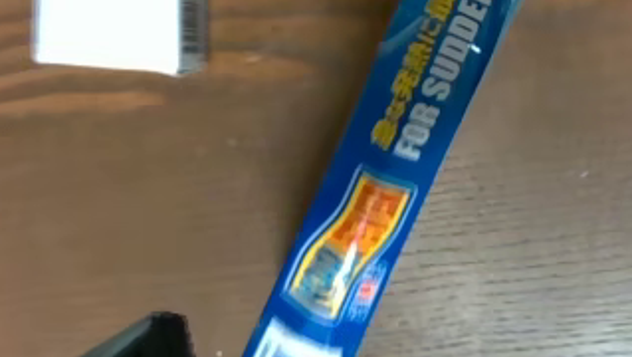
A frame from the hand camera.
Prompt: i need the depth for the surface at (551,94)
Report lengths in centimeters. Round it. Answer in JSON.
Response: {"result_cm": 22}

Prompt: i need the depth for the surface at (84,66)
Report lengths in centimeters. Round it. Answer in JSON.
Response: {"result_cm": 26}

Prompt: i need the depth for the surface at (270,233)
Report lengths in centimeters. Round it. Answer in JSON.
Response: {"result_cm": 26}

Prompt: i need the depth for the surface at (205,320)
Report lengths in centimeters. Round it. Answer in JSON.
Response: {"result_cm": 27}

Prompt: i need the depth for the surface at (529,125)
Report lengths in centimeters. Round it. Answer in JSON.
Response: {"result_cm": 22}

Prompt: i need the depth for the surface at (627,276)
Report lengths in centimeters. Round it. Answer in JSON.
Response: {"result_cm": 23}

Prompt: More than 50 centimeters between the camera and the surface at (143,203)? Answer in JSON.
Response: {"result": false}

